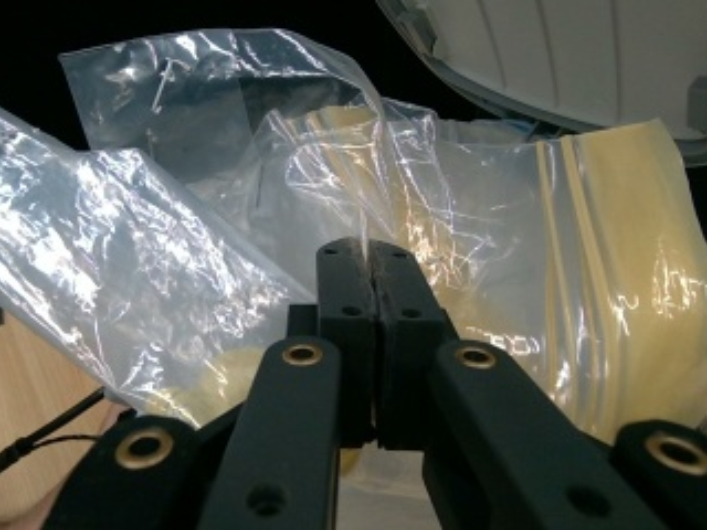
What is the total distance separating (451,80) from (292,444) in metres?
0.281

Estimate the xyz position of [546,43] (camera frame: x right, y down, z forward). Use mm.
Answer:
(87, -101, 223)

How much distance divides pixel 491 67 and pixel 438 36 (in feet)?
0.117

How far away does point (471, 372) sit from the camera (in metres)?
0.070

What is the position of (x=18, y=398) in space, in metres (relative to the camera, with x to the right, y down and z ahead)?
(-0.315, 0.126, 0.428)

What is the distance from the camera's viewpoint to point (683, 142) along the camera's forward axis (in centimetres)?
21.2

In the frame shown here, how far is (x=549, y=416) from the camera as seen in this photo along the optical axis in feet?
0.203

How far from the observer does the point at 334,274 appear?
9.6 centimetres

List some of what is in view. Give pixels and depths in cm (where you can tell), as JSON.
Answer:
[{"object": "lid", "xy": [606, 56], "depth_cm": 20.5}, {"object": "film", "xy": [562, 255]}]

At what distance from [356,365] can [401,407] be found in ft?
0.034

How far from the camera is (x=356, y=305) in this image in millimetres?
85

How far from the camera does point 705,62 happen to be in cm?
17.5

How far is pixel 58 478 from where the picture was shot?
36.7 cm

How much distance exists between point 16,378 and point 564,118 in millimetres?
514

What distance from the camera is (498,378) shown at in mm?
69
